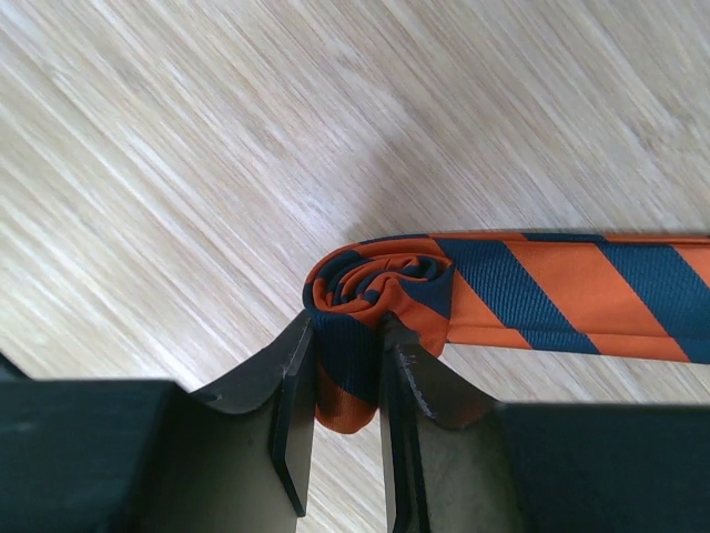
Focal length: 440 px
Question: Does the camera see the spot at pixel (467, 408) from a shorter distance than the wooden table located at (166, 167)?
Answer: Yes

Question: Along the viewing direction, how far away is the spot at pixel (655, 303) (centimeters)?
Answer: 15.2 centimeters

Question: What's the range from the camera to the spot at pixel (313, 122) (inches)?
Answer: 6.2 inches

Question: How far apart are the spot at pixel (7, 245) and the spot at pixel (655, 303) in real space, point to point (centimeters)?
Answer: 26.6 centimeters

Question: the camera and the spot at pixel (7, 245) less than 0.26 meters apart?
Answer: Yes

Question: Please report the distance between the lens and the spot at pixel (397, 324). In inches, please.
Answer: 4.9 inches

